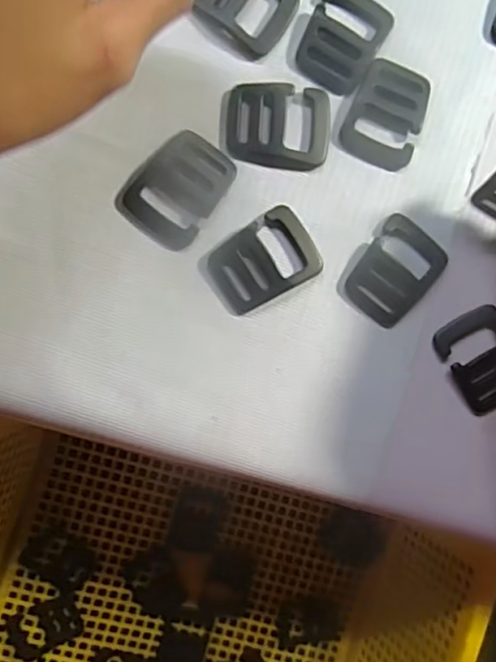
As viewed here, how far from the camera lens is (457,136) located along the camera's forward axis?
0.268m

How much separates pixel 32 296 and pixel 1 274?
0.046 ft

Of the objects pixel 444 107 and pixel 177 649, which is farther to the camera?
pixel 177 649

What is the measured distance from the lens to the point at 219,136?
0.846ft

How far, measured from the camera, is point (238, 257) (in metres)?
0.255

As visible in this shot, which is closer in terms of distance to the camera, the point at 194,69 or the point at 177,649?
the point at 194,69

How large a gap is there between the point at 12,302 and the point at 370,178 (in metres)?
0.157

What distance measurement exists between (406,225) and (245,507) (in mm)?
240

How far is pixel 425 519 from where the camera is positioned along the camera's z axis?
0.265m

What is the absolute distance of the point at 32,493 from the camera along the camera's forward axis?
0.406 m

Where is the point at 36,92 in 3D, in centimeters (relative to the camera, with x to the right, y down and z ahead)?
(-5.7, -6.4, 17.1)

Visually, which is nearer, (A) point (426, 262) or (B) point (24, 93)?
(B) point (24, 93)

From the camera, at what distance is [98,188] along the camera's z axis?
253 mm

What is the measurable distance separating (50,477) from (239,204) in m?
0.245

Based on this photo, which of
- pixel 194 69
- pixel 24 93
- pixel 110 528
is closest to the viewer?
pixel 24 93

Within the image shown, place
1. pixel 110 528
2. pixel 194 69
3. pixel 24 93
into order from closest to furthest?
1. pixel 24 93
2. pixel 194 69
3. pixel 110 528

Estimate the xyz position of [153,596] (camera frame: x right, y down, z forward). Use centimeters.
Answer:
(-6.4, 18.1, 41.9)

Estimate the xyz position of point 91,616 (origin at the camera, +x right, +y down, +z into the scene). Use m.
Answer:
(-0.104, 0.191, 0.414)

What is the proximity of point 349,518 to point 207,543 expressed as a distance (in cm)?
10.2

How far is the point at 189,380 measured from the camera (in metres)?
0.259

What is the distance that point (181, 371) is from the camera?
0.259 metres

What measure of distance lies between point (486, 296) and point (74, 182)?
0.182 m

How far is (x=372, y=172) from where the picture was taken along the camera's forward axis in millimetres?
265
